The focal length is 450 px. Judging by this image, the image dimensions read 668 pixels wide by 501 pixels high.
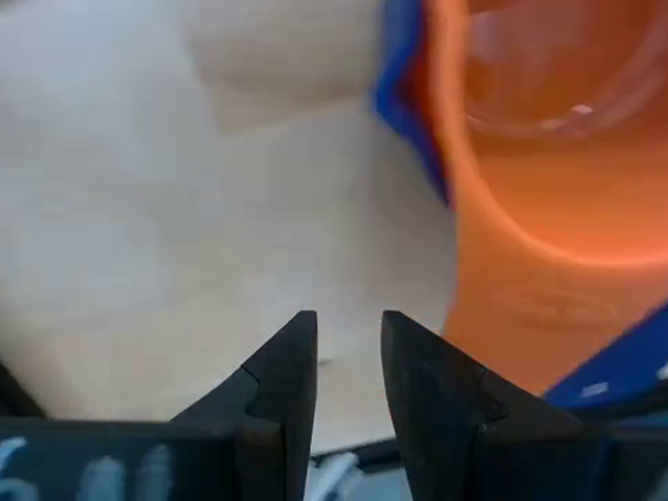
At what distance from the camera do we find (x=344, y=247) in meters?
0.15

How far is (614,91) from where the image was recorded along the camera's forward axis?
12.6 centimetres

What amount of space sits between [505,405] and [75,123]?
0.406 feet

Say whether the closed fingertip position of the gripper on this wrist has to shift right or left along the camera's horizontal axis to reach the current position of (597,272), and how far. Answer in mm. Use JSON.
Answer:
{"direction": "right", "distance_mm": 43}

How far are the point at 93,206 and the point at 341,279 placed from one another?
81 millimetres

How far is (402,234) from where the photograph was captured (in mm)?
145

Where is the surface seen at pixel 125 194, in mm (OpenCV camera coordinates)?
(-62, -17, 131)

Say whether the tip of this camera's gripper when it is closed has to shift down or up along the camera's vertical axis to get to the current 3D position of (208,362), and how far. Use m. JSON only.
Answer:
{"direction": "down", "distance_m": 0.022}

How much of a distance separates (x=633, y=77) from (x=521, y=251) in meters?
0.08

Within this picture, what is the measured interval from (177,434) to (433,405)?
49 mm

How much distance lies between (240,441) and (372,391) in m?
0.15

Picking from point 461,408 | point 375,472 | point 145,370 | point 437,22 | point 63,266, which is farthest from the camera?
point 375,472

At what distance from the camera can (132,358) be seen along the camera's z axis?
0.16 metres

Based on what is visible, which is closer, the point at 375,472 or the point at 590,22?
the point at 590,22

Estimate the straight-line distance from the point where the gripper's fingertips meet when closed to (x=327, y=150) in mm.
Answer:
53

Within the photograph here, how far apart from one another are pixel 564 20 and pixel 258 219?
0.10 meters

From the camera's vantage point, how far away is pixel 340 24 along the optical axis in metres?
0.11

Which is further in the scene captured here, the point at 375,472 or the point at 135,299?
the point at 375,472

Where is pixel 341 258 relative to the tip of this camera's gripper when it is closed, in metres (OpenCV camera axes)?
(-0.003, -0.018, 0.038)

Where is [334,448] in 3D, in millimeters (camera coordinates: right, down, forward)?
(0, 87, 197)

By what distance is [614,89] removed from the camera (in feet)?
0.41

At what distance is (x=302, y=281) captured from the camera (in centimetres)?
15.1

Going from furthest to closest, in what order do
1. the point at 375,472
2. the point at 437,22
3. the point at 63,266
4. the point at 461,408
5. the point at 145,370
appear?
the point at 375,472 → the point at 145,370 → the point at 63,266 → the point at 437,22 → the point at 461,408

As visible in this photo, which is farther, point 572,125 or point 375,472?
point 375,472

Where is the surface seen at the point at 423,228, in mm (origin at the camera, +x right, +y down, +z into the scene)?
(28, -7, 145)

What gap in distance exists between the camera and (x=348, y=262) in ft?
0.49

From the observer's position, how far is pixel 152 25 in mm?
110
